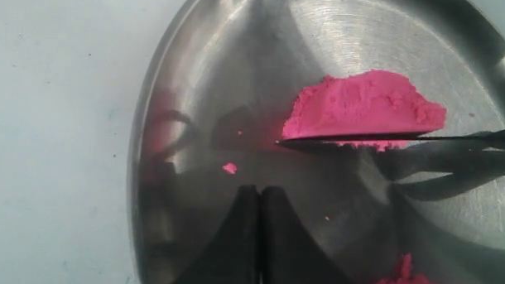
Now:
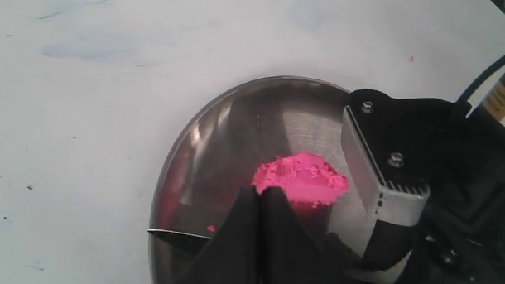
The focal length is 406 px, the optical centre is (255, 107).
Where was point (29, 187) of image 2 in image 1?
out of view
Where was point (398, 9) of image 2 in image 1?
out of view
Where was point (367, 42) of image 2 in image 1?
out of view
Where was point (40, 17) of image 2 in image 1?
out of view
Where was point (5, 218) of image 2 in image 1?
out of view
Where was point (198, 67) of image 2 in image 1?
out of view
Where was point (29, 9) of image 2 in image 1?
out of view
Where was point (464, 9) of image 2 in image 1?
out of view
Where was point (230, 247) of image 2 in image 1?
on the gripper
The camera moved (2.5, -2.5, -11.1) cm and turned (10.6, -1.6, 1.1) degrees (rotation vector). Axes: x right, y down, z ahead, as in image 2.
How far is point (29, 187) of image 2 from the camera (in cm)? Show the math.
Same point in image 1: out of view, so can't triangulate
Depth ≈ 25.3 cm
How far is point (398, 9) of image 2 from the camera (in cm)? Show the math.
Same point in image 1: out of view, so can't triangulate
Depth ≈ 49.1 cm
